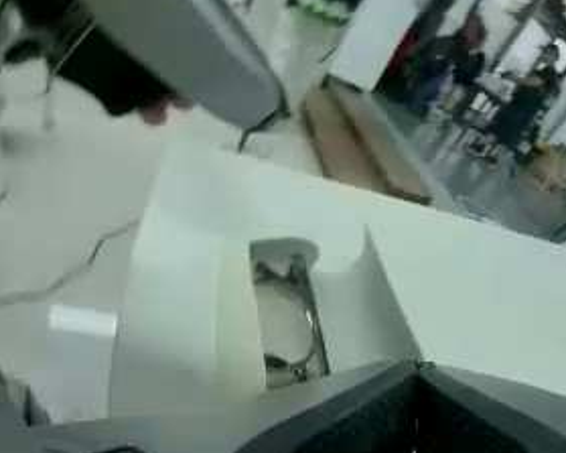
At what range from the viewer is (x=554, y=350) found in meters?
0.230

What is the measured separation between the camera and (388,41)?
2579 millimetres

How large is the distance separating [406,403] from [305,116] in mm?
2497

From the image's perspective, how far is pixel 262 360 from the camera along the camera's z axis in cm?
16.2

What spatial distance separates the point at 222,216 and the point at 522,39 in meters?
4.970

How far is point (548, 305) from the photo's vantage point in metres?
0.295

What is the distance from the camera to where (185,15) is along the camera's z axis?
8.8cm

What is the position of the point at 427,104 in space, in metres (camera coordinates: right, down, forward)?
(1.517, -1.391, 3.007)

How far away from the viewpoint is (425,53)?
104.46 inches

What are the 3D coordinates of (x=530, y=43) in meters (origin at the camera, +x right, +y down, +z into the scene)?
(3.298, -2.741, 2.962)

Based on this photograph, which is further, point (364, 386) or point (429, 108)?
point (429, 108)

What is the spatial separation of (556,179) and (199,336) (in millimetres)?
5337

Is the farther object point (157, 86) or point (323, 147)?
point (323, 147)

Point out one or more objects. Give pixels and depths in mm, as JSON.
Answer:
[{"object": "case", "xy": [287, 293], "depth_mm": 212}]

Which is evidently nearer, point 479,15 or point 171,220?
point 171,220

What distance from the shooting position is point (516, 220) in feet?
6.160

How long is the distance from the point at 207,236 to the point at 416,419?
167 mm

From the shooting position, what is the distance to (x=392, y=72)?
307.3 cm
